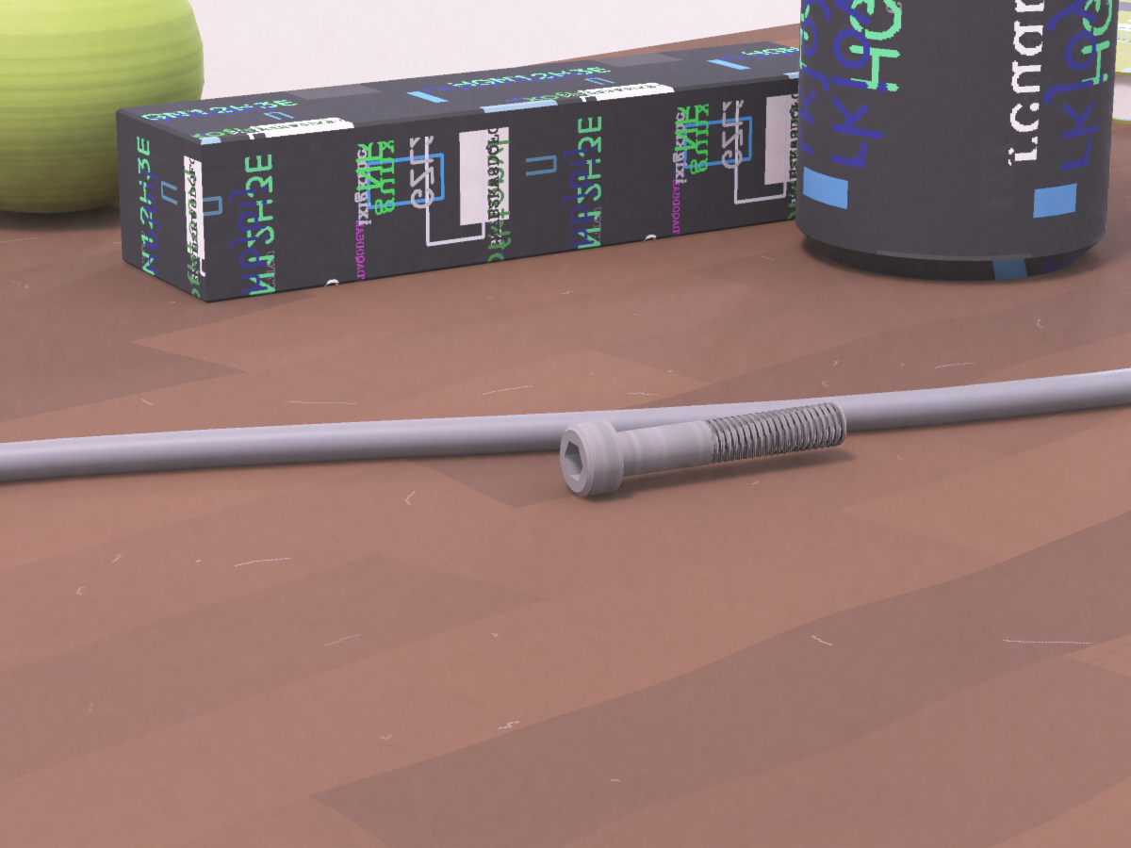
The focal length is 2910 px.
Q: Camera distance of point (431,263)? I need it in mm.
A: 649 mm
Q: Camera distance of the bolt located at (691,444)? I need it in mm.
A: 499 mm
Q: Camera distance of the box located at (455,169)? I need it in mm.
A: 646 mm
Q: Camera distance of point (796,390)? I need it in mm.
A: 559 mm
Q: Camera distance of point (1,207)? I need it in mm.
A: 697 mm
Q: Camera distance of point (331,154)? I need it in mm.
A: 628 mm
